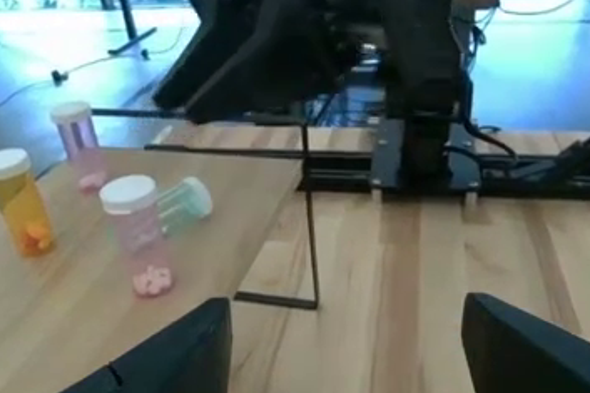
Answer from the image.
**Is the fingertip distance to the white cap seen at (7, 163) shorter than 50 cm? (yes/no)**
yes

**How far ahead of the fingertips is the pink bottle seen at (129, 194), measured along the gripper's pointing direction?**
about 15.5 cm

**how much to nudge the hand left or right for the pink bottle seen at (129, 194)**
left 9.2 cm

